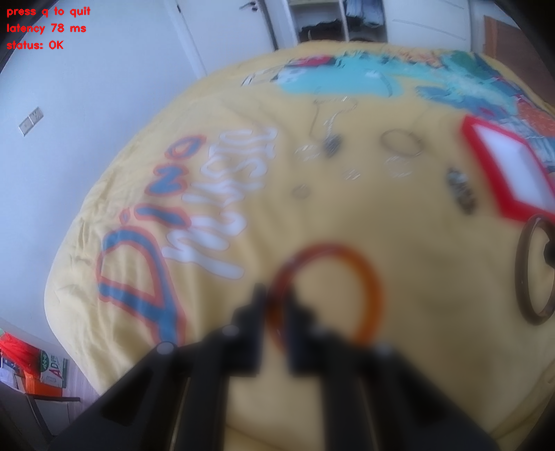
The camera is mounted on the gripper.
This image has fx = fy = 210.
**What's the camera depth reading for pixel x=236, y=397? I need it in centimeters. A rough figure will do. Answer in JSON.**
{"result_cm": 14}

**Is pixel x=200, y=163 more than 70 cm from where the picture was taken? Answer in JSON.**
{"result": false}

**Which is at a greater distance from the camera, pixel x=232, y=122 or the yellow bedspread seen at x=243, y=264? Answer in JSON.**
{"result": "pixel x=232, y=122"}

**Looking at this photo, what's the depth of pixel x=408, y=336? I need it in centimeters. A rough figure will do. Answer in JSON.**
{"result_cm": 13}

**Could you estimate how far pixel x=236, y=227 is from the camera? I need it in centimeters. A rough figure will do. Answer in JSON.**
{"result_cm": 23}

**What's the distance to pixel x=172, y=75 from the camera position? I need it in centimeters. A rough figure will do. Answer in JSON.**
{"result_cm": 142}

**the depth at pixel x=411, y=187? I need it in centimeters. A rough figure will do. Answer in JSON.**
{"result_cm": 22}

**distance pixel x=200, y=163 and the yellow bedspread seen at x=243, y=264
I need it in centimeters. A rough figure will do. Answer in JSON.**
{"result_cm": 21}

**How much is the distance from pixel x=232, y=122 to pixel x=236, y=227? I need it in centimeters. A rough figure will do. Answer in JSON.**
{"result_cm": 27}

